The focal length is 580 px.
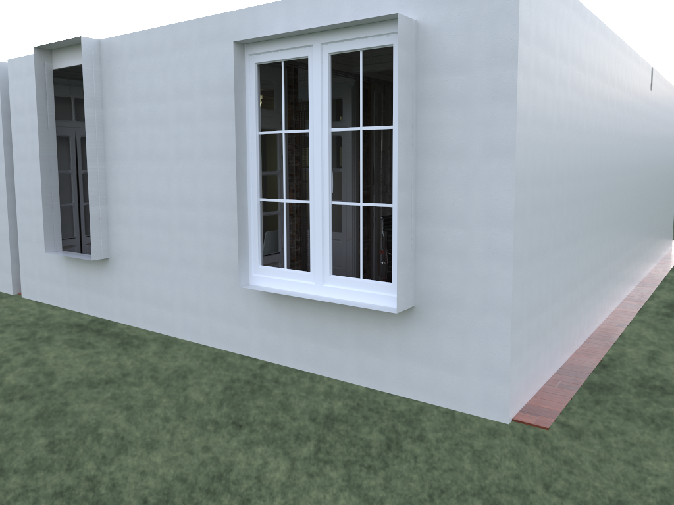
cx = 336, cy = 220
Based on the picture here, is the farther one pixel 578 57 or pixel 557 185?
pixel 578 57

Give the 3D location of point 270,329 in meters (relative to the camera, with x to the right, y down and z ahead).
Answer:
(-0.58, 0.95, 5.02)

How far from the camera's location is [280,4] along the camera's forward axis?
4658 mm

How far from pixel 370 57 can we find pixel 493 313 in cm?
392

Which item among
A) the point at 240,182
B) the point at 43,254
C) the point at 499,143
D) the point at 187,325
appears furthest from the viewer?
the point at 43,254

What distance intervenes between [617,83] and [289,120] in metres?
3.48

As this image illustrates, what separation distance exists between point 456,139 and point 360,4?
1251mm

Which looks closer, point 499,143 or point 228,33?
point 499,143

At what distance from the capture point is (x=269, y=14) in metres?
4.73

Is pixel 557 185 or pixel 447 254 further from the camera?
pixel 557 185

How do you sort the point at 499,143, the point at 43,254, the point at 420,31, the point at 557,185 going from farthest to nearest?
the point at 43,254
the point at 557,185
the point at 420,31
the point at 499,143

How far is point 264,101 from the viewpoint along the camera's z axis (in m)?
12.3

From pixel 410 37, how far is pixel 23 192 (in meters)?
5.64

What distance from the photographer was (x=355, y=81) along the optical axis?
7.73 m

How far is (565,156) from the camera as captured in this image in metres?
4.63

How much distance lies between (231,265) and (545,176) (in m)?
2.76

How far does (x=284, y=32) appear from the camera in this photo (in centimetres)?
466

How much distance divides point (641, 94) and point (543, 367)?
466 centimetres

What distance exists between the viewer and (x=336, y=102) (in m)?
7.93

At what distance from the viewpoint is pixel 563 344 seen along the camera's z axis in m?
4.88

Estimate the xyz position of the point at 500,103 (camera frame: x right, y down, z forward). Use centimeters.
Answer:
(104, -74, 369)

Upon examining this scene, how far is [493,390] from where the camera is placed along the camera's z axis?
3884mm

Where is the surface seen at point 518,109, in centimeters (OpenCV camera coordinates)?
(114, -69, 366)
